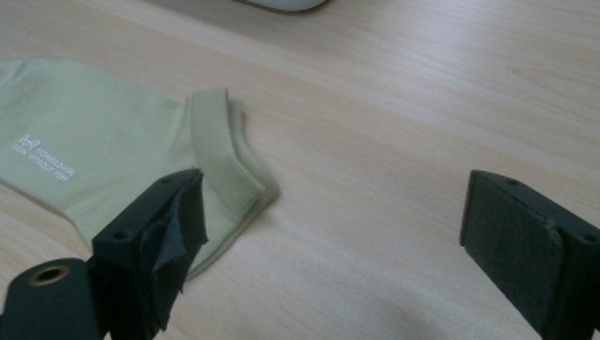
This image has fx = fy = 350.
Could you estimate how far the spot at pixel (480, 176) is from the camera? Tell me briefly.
Looks like 8.9 cm.

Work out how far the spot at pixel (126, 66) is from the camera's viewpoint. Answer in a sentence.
I'd estimate 22.4 cm.

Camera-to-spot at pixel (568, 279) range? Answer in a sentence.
The camera is 6.5 cm from the spot at pixel (568, 279).

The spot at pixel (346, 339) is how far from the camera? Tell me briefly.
Looks like 12.8 cm.

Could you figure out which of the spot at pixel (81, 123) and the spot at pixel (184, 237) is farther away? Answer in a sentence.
The spot at pixel (81, 123) is further away.

